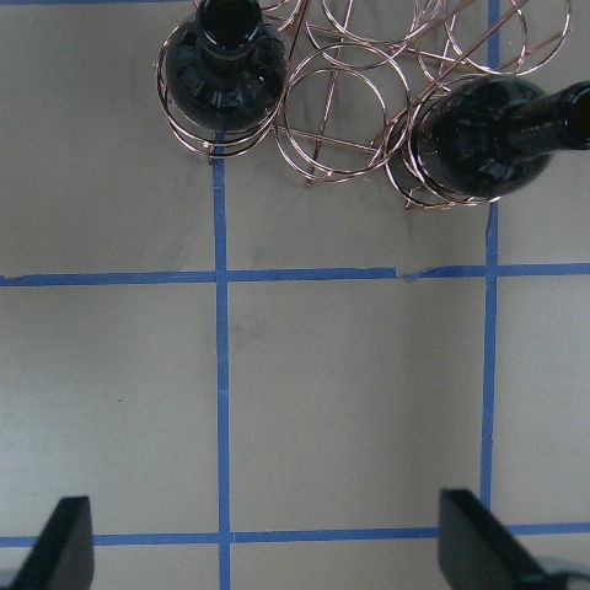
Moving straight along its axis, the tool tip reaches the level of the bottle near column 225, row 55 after 10 cm.
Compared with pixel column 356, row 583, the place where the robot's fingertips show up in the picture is higher.
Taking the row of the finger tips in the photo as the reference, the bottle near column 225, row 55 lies above it.
